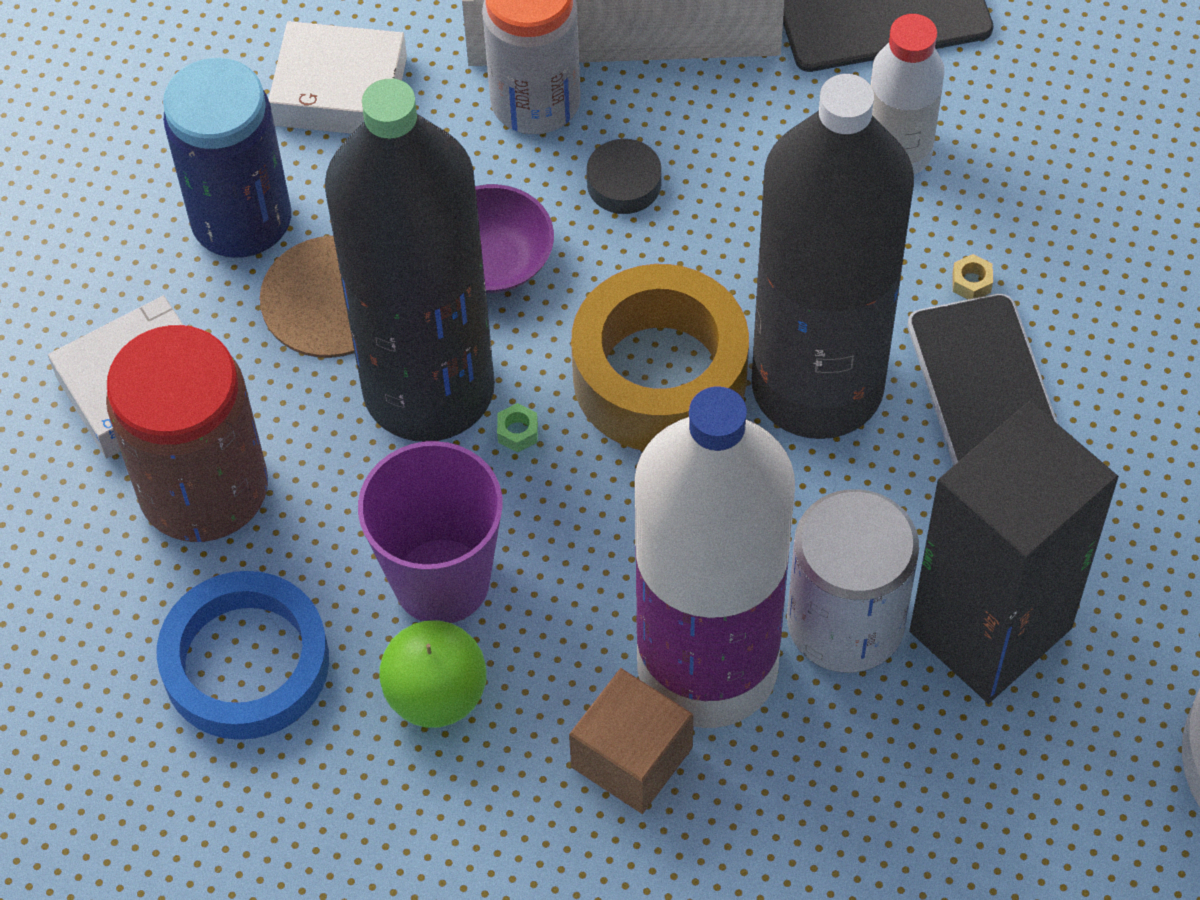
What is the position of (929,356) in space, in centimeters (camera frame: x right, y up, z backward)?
(21.7, 6.2, -179.5)

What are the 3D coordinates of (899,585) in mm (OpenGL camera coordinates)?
(176, -80, -1603)

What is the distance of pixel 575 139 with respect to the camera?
1896 millimetres

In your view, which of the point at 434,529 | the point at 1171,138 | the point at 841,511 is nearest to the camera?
the point at 841,511

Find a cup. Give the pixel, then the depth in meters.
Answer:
(433,526), 1.726 meters

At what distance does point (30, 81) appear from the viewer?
75.95 inches

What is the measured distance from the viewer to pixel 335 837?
1645 millimetres

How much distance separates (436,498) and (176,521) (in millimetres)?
166

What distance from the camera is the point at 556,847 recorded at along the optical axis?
1639 mm

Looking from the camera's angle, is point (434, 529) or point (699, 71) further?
point (699, 71)

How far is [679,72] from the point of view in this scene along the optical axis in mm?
1923

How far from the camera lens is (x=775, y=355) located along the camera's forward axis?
1.71 metres

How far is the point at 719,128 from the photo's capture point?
1.90m

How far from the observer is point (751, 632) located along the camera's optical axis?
1.57m

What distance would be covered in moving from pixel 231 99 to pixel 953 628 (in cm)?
56.7

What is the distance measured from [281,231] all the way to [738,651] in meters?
0.48

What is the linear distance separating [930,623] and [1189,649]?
0.17 meters

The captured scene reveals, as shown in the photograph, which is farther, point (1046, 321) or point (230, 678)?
point (1046, 321)

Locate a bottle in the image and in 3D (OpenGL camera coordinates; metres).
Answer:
(830, 265), at (0.135, 0.108, -1.597)
